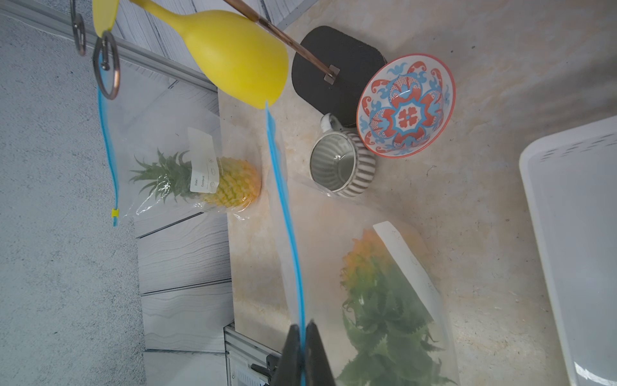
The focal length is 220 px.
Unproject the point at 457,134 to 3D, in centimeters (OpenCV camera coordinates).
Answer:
(20.3, -8.7, 28.6)

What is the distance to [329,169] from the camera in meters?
0.365

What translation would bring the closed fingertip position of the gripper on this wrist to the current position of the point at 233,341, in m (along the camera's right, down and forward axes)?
(-0.209, 0.317, 0.533)

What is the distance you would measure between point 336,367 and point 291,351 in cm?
24.3

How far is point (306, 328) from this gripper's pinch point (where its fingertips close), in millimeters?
8

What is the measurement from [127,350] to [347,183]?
1.997 feet

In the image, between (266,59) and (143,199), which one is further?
(143,199)

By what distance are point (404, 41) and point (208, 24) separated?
10.76 inches

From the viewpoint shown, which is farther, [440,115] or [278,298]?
[278,298]

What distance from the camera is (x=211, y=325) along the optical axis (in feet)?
2.066

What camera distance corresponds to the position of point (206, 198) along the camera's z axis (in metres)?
0.442

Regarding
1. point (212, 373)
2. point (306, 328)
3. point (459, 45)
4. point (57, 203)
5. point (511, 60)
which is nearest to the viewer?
point (306, 328)

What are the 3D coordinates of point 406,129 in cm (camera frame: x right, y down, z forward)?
(15.0, -10.4, 31.5)

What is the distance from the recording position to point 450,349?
29.6cm

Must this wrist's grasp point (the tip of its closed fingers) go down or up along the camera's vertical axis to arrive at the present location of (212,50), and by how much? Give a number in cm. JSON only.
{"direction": "up", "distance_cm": 19.5}

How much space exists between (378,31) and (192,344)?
787mm

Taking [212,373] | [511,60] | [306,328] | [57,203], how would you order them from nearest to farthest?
[306,328], [511,60], [57,203], [212,373]

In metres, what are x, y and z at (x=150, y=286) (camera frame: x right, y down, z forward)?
(-0.381, 0.187, 0.533)

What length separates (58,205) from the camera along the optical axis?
0.428 meters

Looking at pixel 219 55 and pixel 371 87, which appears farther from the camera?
pixel 371 87

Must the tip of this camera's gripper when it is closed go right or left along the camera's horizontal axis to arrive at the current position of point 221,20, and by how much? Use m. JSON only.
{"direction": "left", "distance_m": 0.080}

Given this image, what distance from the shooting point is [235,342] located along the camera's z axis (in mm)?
623

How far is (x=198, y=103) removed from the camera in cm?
63.5

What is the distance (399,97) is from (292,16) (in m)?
0.319

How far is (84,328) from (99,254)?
13.9 centimetres

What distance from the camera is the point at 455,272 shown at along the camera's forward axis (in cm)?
29.4

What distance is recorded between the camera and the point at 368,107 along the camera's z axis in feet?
1.043
